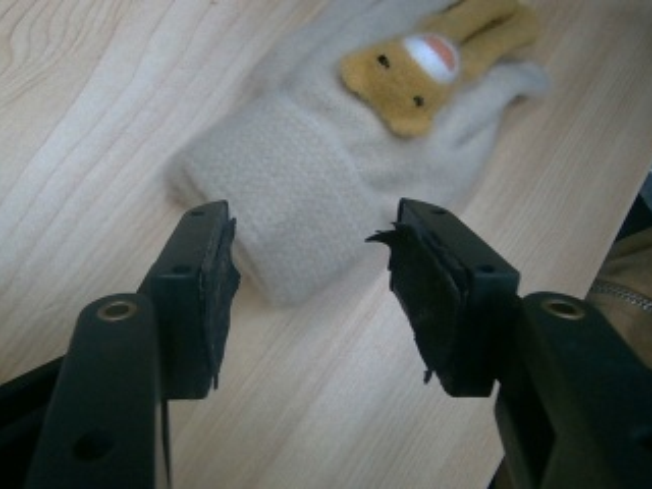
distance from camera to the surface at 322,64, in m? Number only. 0.164
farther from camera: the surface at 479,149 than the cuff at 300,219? Yes
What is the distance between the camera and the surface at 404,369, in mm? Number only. 192
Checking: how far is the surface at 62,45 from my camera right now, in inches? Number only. 7.2
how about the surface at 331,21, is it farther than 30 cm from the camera No
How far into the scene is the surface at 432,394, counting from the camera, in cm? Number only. 19.3
